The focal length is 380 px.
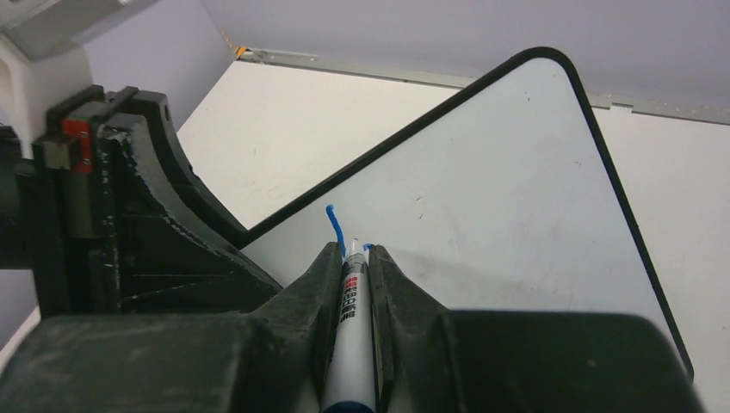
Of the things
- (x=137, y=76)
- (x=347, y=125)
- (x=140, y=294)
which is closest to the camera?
(x=140, y=294)

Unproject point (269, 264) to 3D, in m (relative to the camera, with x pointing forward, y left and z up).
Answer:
(0.204, 0.051, -0.032)

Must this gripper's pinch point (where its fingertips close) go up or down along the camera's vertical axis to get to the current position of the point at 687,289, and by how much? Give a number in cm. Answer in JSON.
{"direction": "down", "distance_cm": 6.1}

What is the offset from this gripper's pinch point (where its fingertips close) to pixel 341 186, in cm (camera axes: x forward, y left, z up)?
(5.2, 0.8, 2.9)

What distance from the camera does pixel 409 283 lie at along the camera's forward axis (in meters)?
0.10

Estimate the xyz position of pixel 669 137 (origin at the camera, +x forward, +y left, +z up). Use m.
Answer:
(0.435, -0.362, 0.081)

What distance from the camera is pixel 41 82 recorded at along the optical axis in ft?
0.39

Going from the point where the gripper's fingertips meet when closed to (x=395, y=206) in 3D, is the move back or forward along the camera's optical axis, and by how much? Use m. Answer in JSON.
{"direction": "forward", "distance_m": 0.059}

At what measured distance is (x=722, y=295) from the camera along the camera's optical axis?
1.121 ft

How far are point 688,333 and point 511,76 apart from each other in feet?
1.03

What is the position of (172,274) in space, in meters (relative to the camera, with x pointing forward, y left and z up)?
(0.174, 0.089, -0.032)

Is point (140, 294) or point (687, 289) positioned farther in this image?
point (687, 289)

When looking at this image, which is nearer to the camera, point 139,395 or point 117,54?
point 139,395

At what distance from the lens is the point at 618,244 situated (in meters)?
0.23

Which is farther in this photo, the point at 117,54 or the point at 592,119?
the point at 117,54

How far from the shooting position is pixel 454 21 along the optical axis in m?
0.51

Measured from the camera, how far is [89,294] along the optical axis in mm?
156

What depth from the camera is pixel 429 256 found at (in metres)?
0.22

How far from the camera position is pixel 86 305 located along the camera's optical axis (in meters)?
0.16

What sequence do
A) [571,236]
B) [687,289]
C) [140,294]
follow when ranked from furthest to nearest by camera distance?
[687,289], [571,236], [140,294]

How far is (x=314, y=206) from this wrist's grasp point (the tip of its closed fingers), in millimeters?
59

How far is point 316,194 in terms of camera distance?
200 millimetres

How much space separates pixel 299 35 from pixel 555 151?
58.6cm

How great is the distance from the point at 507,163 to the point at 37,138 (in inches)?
8.24

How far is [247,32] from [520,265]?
70.7 centimetres

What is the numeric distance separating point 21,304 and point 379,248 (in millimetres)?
705

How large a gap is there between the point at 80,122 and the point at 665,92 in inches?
23.31
